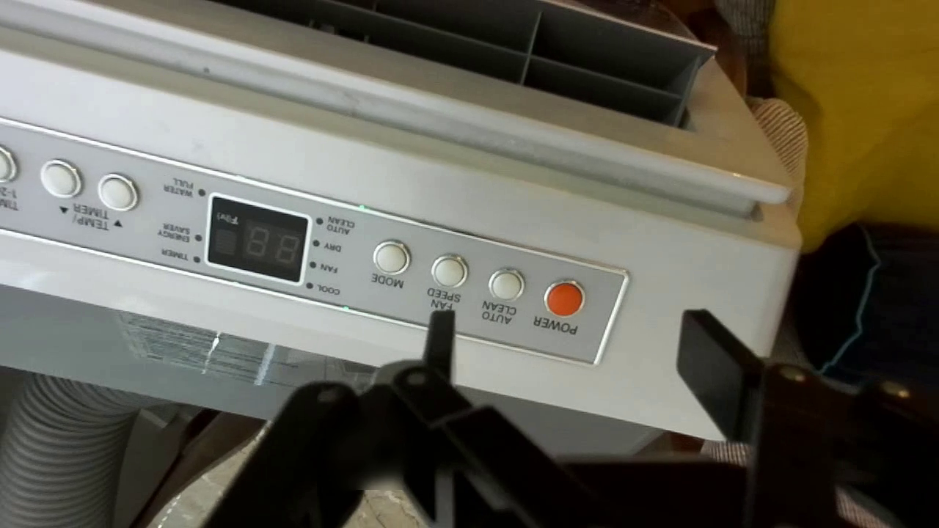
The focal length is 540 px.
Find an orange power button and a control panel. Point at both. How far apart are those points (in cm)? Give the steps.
Orange power button: at (565, 300), depth: about 23.7 cm
Control panel: at (497, 248), depth: about 23.0 cm
Gap across the image: about 3.8 cm
Depth gap = 23.7 - 23.0 = 0.7 cm
Total distance = sqrt(gap across the image^2 + depth gap^2) = sqrt(3.8^2 + 0.7^2) = 3.9 cm
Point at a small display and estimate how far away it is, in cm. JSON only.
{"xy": [257, 238], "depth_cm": 22.8}
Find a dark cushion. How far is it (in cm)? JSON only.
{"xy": [903, 293], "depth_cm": 48.9}
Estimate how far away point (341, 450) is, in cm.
10.6
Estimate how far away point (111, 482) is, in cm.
69.2
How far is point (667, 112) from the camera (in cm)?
26.6
